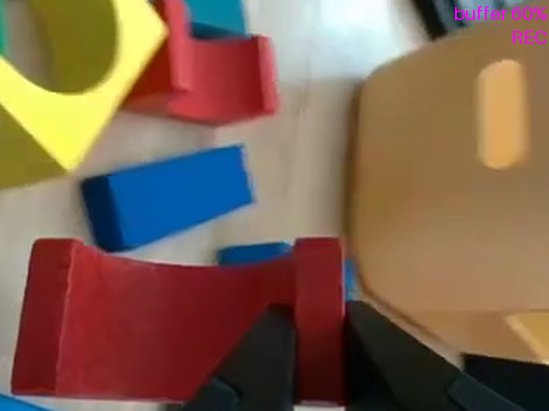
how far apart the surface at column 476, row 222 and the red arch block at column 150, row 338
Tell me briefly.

Straight line: 20.5 cm.

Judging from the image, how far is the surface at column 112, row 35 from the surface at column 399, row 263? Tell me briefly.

About 20.7 cm apart.

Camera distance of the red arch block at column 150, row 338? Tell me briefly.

11.0 cm.

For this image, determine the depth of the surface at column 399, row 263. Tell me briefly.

That's 30.8 cm.

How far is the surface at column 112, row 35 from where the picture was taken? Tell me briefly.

Roughly 15.1 cm from the viewpoint.

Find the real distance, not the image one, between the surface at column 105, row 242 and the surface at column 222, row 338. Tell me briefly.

About 7.1 cm apart.

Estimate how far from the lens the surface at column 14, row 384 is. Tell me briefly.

It's 10.5 cm away.

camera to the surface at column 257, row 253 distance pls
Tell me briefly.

The camera is 21.1 cm from the surface at column 257, row 253.

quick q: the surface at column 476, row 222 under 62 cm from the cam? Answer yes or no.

yes

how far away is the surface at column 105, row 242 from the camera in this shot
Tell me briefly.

16.6 cm.

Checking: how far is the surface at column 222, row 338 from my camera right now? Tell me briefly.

It's 10.9 cm away.

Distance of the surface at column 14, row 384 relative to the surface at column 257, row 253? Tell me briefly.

approx 11.6 cm

